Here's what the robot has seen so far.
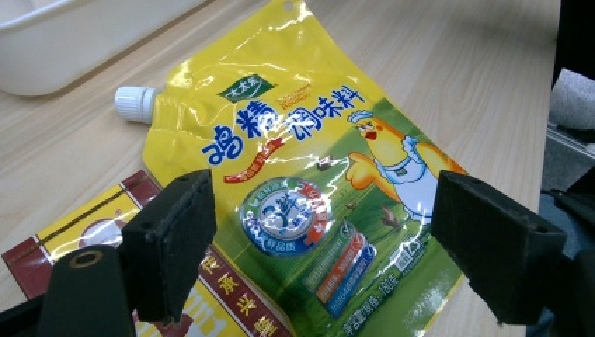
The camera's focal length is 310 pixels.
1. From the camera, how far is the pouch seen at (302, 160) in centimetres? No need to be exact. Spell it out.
sixteen centimetres
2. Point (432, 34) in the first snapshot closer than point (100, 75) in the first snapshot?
no
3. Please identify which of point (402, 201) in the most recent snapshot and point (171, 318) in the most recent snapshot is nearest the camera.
point (171, 318) in the most recent snapshot
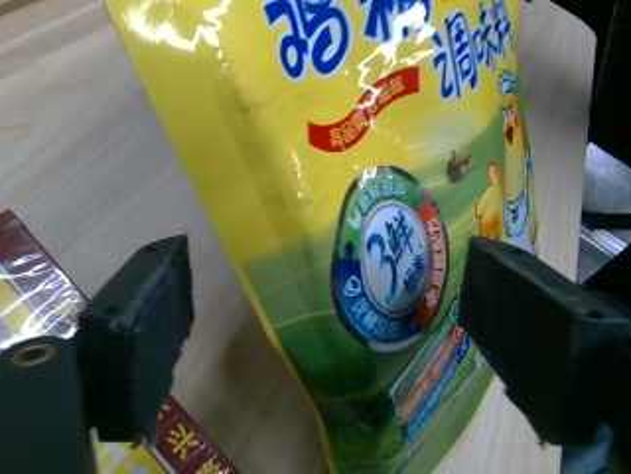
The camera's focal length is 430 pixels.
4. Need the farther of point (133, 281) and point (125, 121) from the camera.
point (125, 121)
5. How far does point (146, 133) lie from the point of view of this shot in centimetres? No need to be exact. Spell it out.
seventeen centimetres
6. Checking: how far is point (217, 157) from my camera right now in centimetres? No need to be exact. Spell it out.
seven centimetres
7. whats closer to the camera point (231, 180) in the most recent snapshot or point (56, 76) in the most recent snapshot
point (231, 180) in the most recent snapshot
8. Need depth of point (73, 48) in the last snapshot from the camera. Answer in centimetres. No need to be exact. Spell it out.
eighteen centimetres
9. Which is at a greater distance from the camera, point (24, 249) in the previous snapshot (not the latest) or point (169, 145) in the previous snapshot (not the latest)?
point (169, 145) in the previous snapshot (not the latest)
